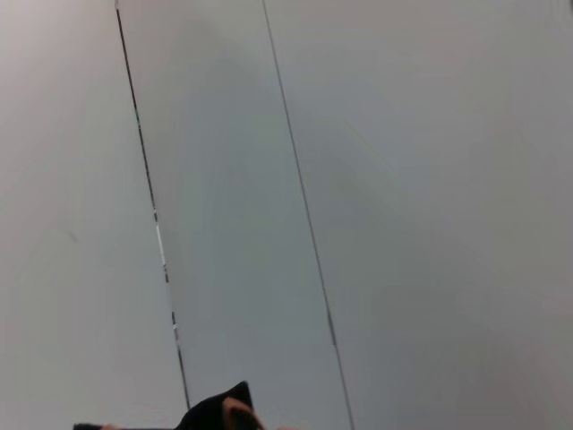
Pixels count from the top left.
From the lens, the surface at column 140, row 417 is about 37.8 inches away.
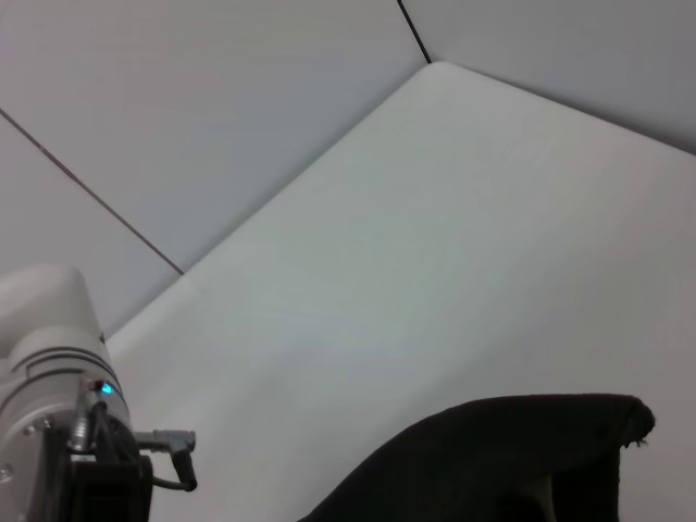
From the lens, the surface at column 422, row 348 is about 21.4 inches away.
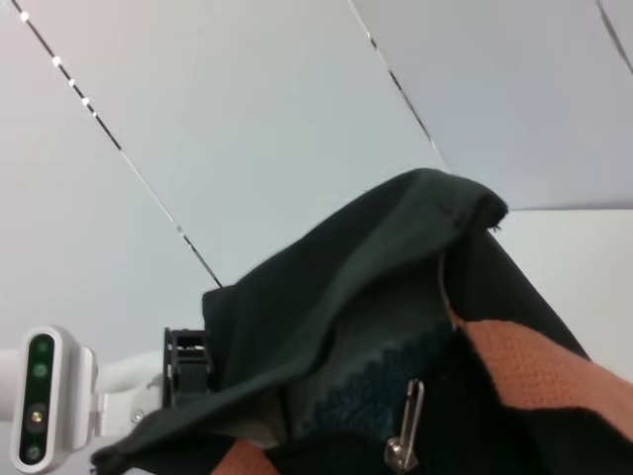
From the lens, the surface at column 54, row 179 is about 31.6 inches away.
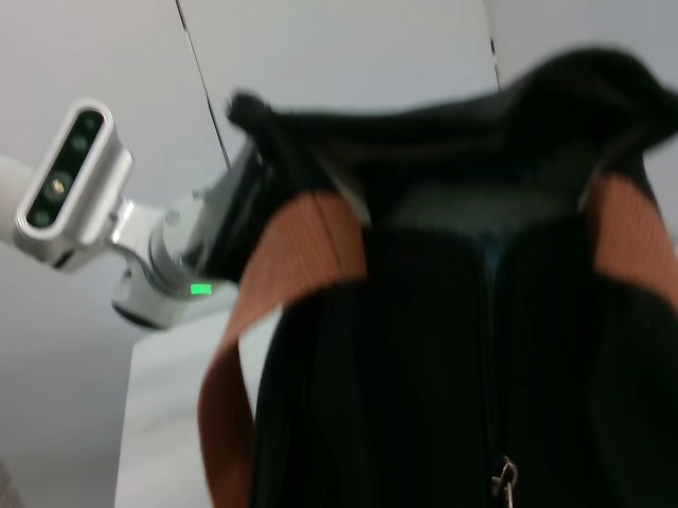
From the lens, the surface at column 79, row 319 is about 32.6 inches away.
